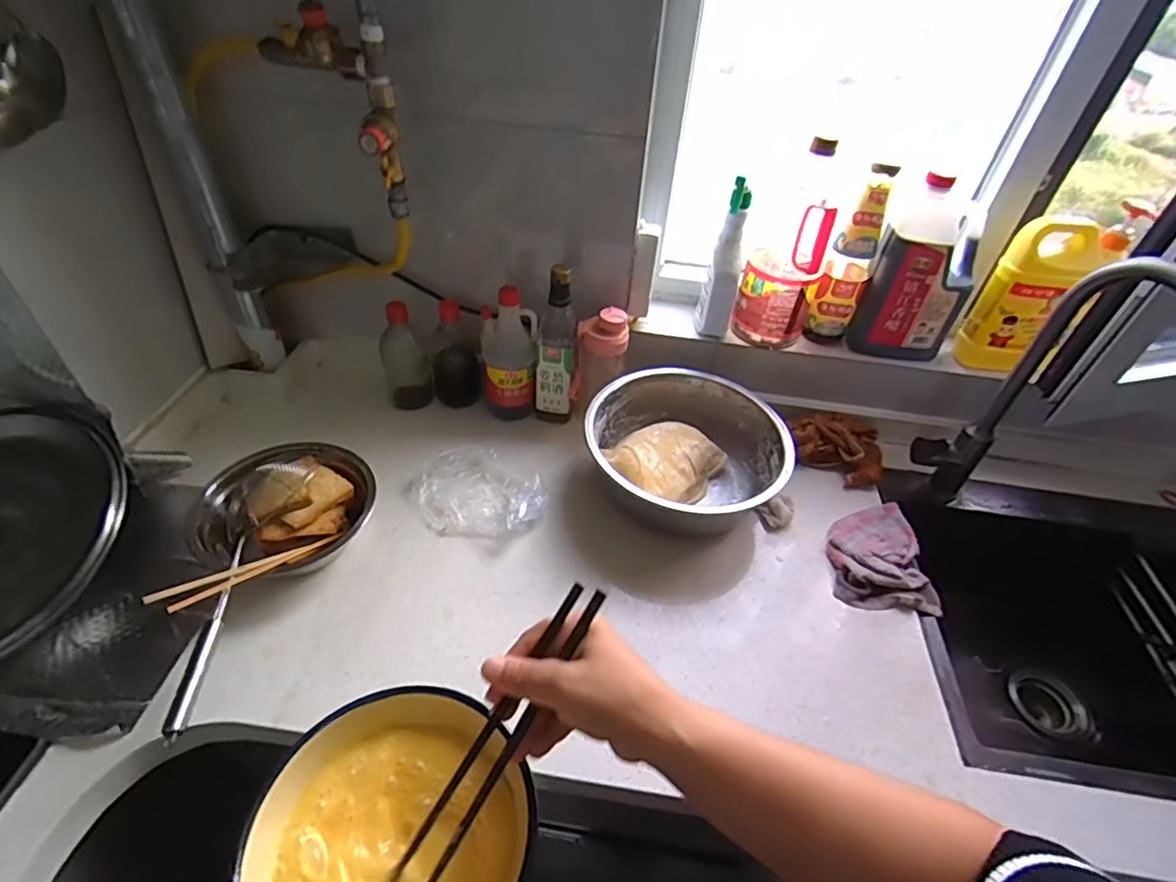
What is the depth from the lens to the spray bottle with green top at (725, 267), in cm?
89.1
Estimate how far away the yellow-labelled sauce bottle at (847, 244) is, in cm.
89.0
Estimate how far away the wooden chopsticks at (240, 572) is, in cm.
67.1
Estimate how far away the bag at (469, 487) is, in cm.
84.7
